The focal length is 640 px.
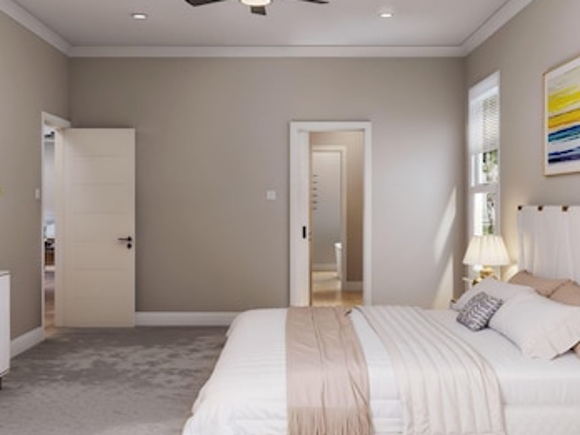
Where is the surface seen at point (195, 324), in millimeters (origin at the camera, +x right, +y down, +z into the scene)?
(-999, 1127, 6785)

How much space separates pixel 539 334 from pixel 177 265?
170 inches

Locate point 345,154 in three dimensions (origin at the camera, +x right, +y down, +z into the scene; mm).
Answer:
(857, -977, 9784)

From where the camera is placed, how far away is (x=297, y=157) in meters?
6.78

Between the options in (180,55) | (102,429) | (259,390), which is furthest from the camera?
(180,55)

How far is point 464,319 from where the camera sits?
401 cm

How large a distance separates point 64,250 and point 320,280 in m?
4.96

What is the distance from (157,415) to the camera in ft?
12.7

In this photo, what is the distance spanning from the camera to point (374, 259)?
22.3 ft

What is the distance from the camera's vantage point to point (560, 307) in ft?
11.0

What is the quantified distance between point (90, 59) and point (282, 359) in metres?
4.73

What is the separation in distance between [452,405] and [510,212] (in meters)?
2.80

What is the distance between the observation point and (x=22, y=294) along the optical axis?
553cm

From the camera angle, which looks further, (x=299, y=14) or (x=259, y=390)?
(x=299, y=14)

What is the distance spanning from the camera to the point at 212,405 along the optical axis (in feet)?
9.66

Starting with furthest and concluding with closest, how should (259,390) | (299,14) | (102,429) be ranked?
1. (299,14)
2. (102,429)
3. (259,390)

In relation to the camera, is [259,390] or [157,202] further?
[157,202]

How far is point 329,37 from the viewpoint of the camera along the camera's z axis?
630cm

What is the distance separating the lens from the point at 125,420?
377 cm

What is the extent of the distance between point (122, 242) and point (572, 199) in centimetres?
439

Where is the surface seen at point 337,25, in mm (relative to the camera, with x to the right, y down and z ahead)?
(439, -1777, 5874)

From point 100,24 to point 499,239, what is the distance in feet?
13.2

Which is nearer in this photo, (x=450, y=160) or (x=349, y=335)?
(x=349, y=335)
